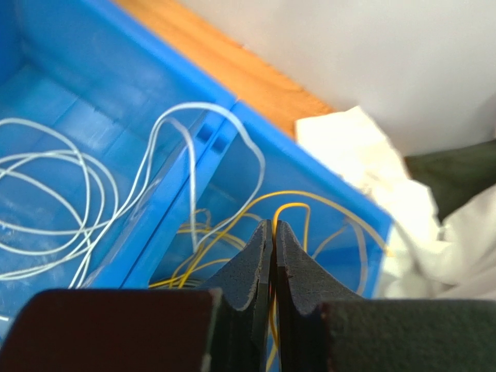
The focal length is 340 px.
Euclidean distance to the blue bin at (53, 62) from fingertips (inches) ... 9
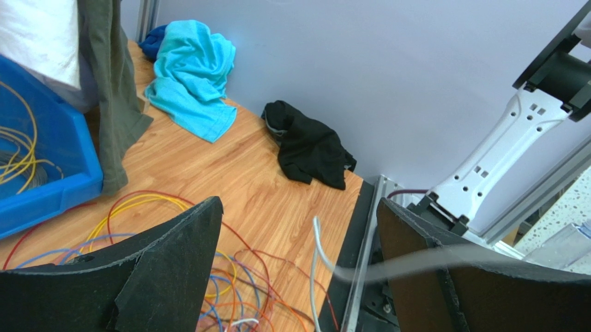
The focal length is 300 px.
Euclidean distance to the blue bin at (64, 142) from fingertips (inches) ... 12
